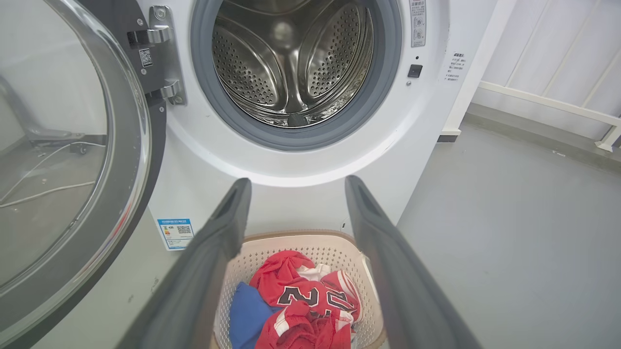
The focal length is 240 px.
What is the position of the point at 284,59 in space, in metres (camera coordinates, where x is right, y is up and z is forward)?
(-0.073, 0.333, 0.728)

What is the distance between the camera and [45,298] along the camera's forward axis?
201mm

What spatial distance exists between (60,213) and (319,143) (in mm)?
385

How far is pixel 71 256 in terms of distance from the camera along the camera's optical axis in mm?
238

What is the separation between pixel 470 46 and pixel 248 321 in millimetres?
624

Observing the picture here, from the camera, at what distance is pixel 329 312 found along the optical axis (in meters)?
0.442

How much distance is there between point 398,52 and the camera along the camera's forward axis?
39.7 centimetres

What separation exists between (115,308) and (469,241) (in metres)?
0.952

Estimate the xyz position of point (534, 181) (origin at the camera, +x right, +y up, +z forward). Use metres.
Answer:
(1.005, -0.061, 1.009)

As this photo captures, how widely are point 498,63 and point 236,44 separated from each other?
1656 mm

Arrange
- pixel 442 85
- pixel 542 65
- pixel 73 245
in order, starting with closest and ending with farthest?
pixel 73 245
pixel 442 85
pixel 542 65

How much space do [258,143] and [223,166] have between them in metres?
0.083

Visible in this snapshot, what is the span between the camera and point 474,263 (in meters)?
0.663

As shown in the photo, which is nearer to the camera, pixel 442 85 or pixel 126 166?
pixel 126 166

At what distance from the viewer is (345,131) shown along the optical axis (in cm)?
47.2

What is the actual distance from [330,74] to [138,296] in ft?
2.628

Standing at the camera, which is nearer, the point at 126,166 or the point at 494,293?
the point at 126,166

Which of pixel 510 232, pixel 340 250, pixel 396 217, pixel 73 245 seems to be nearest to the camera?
pixel 73 245

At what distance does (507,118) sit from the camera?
1490mm

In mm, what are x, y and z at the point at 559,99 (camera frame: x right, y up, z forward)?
(1512, 410, 1341)

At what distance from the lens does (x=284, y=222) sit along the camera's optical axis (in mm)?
578

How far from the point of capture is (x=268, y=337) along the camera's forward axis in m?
0.390

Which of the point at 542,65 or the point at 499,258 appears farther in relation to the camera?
the point at 542,65
